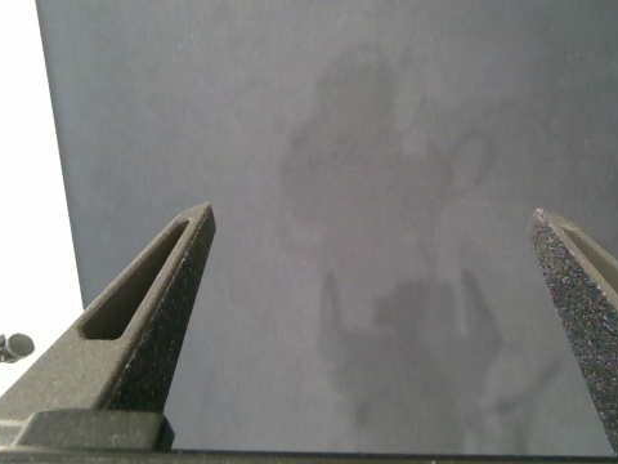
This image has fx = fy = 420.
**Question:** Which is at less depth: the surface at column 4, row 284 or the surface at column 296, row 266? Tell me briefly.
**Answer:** The surface at column 296, row 266, I think.

